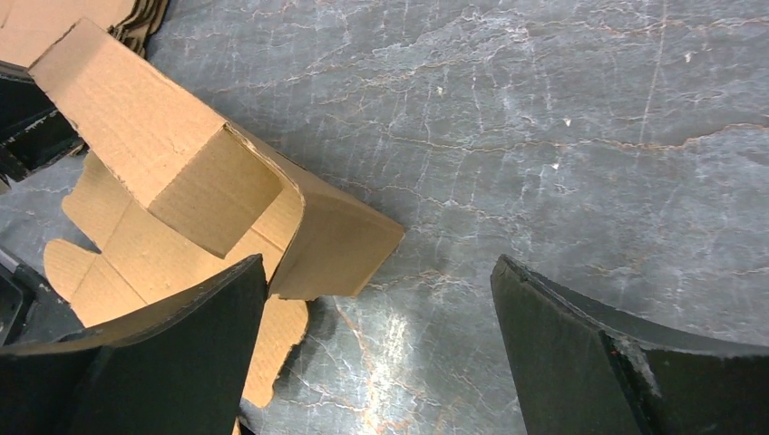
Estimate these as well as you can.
the cardboard near (204, 176) depth from viewpoint (cm)	15.8
the cardboard near (204, 176) physical width (cm)	4.9
